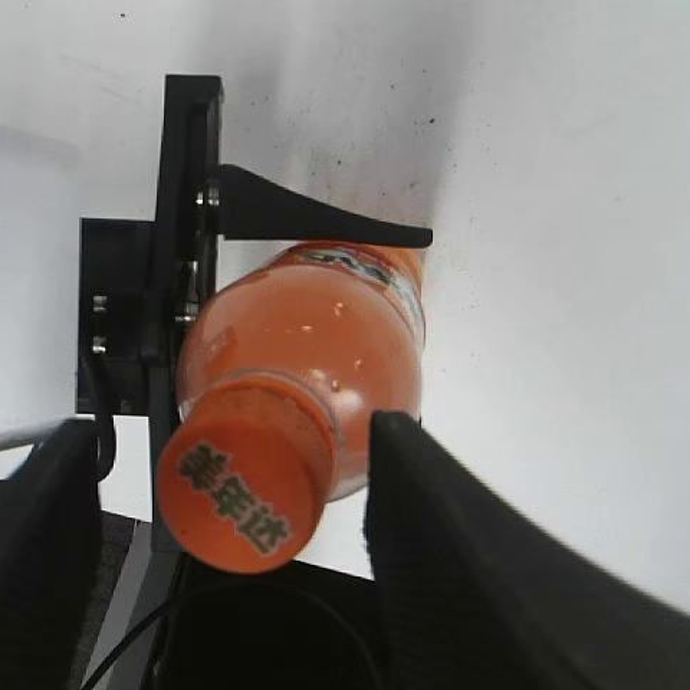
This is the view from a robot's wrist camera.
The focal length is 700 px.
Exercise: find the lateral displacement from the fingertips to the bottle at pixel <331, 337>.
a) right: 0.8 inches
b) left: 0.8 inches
a) right: 0.8 inches
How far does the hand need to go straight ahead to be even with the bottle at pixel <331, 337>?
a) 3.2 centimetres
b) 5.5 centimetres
a) 3.2 centimetres
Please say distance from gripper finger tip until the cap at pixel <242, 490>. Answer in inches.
0.3 inches.
